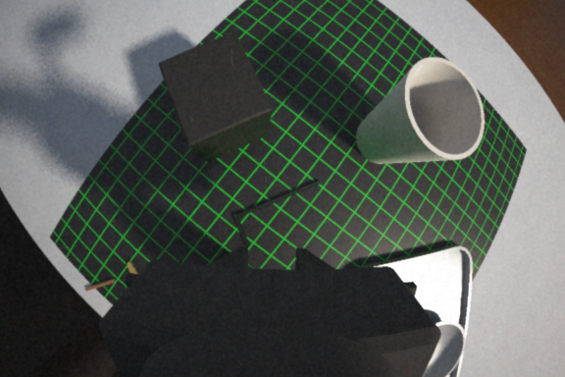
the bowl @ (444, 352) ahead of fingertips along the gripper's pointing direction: 36 mm
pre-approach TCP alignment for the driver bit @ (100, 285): left: 158 mm, down: 65 mm
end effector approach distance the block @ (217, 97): 16 mm
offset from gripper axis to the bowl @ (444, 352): right: 185 mm, down: 165 mm
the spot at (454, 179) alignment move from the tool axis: right: 188 mm, up: 21 mm
